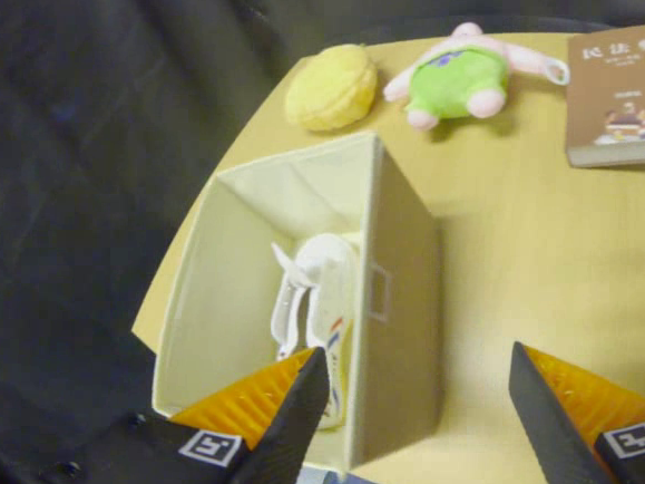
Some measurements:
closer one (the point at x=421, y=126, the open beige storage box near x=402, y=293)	the open beige storage box near x=402, y=293
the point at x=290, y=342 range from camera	0.376 m
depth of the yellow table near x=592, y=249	0.287 m
